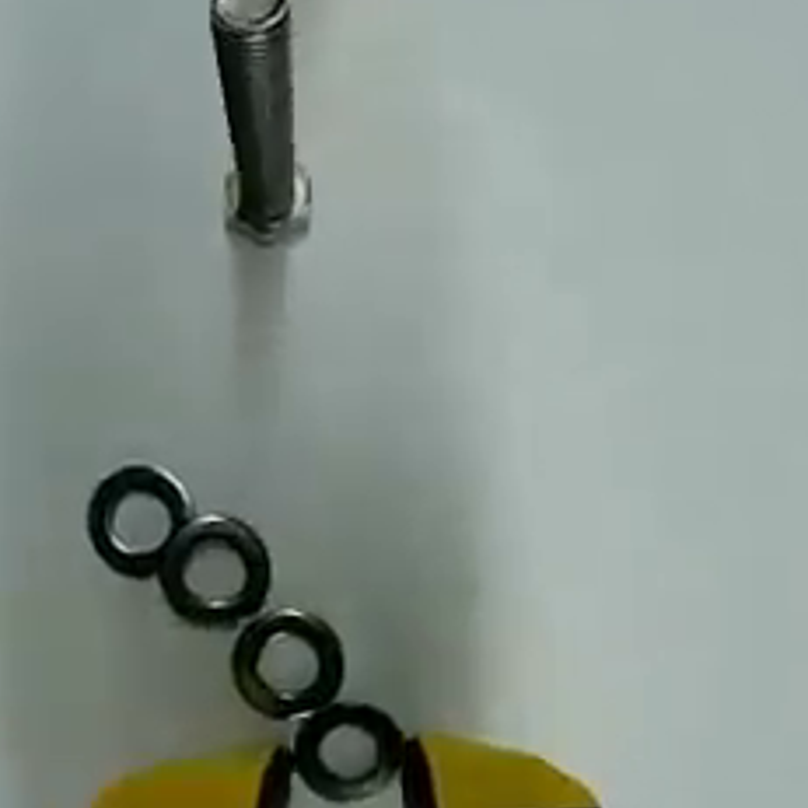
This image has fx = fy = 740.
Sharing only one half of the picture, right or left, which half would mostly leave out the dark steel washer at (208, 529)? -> Right.
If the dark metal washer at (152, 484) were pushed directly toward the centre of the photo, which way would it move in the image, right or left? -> Right.
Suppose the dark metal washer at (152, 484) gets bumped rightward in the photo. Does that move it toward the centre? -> Yes.
